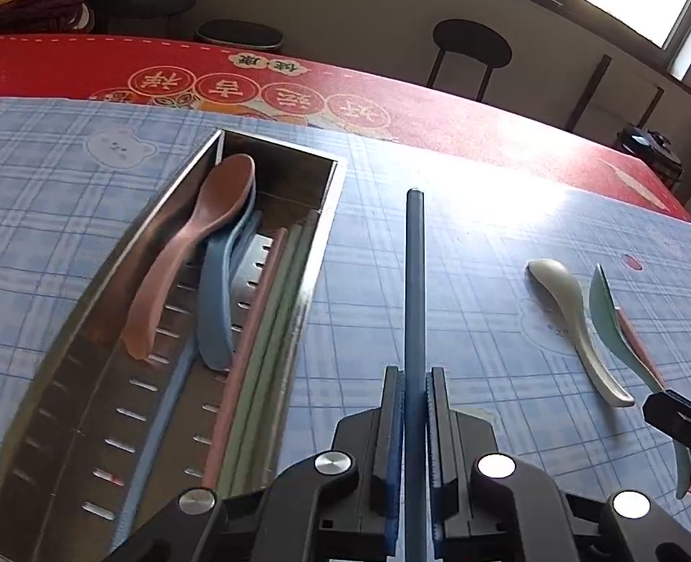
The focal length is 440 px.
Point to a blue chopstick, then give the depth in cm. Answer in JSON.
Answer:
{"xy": [415, 290], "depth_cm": 13.1}

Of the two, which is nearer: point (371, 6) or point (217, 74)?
point (217, 74)

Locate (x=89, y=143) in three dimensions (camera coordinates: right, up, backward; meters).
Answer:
(-0.207, 0.104, -0.296)

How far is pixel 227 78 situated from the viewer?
0.43 m

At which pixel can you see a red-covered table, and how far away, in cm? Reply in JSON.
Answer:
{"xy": [57, 64], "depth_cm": 38.0}

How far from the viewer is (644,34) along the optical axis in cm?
127.7

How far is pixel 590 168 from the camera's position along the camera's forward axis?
0.55 m

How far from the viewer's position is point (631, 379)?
263 mm

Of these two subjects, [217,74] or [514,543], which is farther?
[217,74]

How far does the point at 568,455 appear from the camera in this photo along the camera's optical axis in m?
0.21

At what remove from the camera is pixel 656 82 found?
1281 mm

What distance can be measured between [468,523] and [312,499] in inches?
1.11

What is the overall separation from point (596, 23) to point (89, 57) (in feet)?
4.90

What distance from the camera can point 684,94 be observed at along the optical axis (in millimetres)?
1309

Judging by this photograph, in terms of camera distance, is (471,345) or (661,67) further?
(661,67)

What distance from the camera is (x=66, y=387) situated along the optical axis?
146 mm

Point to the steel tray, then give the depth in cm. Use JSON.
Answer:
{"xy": [301, 290], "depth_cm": 19.7}

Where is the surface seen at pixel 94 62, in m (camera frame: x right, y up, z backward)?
(-0.295, 0.238, -0.398)

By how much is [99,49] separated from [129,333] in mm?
436

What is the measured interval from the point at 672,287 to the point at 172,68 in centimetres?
59.8
